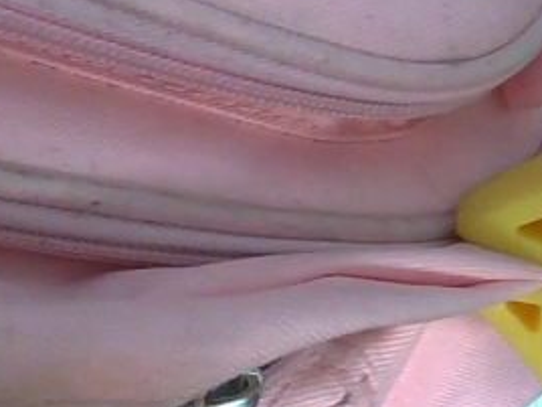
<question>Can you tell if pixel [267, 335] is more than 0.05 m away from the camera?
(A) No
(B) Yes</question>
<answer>(B)</answer>
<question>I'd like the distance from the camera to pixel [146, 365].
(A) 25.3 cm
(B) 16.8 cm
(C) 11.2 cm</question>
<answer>(C)</answer>
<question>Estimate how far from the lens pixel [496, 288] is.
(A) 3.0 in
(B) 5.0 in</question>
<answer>(B)</answer>
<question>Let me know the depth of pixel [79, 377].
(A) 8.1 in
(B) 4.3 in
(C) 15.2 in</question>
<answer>(B)</answer>
